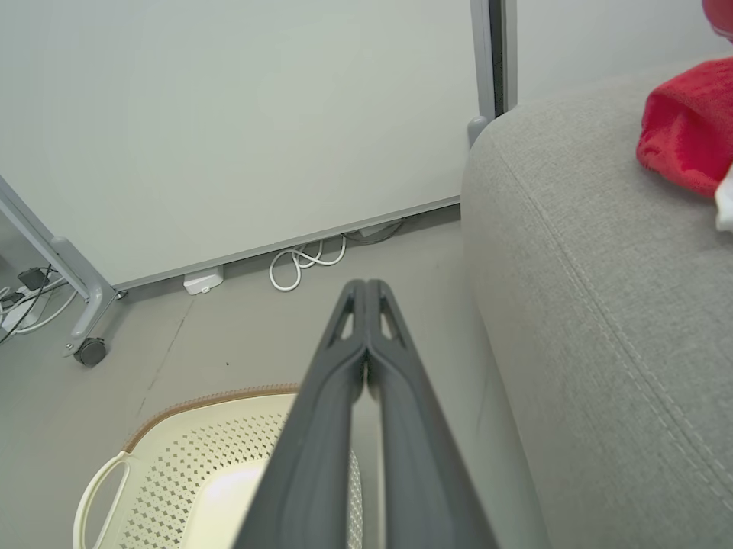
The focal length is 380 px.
proximity winner pixel x=518, y=440 vs pixel x=47, y=498: pixel x=518, y=440
camera-to-pixel x=112, y=361 distance: 0.846 m
pixel x=30, y=481 depth beyond pixel x=489, y=474: 0.179 m
pixel x=73, y=381 depth: 0.829 m
pixel x=548, y=120 observed depth: 0.387 m
